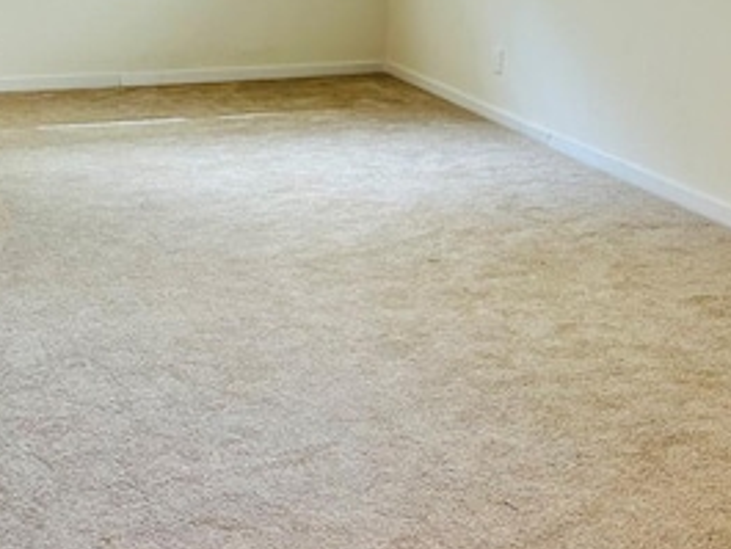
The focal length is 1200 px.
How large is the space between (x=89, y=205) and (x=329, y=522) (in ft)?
8.01

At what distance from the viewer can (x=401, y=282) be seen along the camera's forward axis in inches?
157

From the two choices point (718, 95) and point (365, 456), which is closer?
point (365, 456)

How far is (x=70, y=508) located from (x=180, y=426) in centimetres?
43

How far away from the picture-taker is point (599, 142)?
540 centimetres

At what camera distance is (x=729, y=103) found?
4574mm

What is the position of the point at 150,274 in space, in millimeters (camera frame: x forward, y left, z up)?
(4009, 722, 2)

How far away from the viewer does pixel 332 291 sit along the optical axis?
3.91 metres

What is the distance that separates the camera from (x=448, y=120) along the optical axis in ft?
20.6

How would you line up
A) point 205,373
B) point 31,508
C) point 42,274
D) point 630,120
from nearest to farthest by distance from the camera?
point 31,508
point 205,373
point 42,274
point 630,120

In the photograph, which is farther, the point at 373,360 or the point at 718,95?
the point at 718,95

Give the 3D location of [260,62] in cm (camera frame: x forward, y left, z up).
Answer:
(719, 64, 129)

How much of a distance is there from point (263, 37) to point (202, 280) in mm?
3474

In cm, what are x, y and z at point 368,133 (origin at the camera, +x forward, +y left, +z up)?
(595, -1, 70)

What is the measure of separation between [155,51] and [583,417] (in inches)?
178

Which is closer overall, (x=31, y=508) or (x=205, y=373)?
(x=31, y=508)

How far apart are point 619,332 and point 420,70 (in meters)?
3.67

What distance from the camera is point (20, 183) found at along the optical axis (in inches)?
197

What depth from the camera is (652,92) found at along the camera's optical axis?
197 inches

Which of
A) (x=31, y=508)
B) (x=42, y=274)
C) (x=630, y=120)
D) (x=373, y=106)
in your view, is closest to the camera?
(x=31, y=508)

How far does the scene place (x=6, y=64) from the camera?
21.8 feet

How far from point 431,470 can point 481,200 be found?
7.32 ft

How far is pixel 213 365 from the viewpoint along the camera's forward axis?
3.36 m
